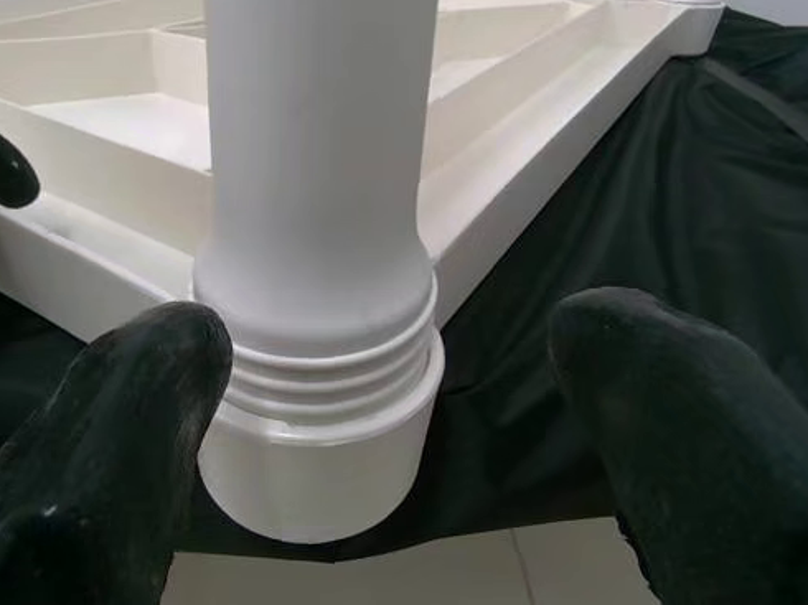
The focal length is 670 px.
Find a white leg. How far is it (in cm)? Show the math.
Position in the image: (314, 271)
Opposite edges: (216, 202), (413, 204)
Apparent size = √((413 - 216)² + (204 - 202)²) = 197 px
Actual size ≈ 3.6 cm
Depth = focal length × actual size / apparent size = 670 × 3.6 / 197 = 12.2 cm
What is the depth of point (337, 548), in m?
0.15
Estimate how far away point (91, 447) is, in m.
0.06
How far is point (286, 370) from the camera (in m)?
0.12
